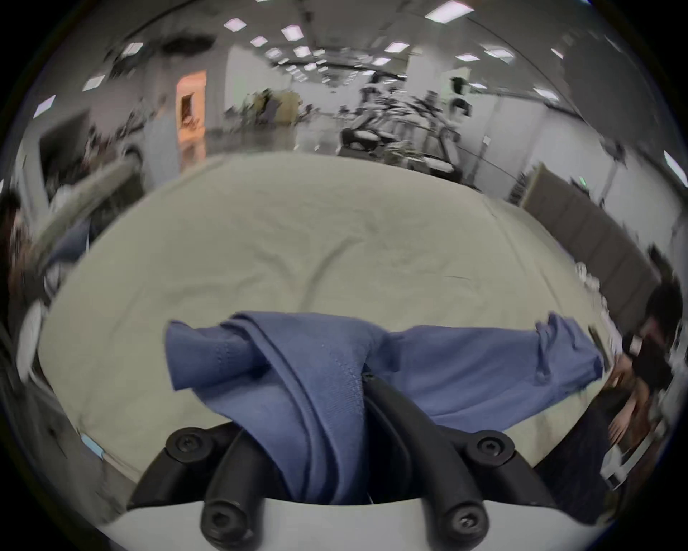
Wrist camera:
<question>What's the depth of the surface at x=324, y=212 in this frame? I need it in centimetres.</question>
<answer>44.4</answer>
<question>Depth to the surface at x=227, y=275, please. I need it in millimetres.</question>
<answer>279</answer>
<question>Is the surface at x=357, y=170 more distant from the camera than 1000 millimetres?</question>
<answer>No</answer>
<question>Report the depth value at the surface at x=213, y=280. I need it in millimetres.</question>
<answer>268</answer>
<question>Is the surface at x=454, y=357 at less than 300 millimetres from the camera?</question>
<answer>Yes</answer>
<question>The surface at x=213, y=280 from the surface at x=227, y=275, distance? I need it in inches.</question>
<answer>1.0</answer>
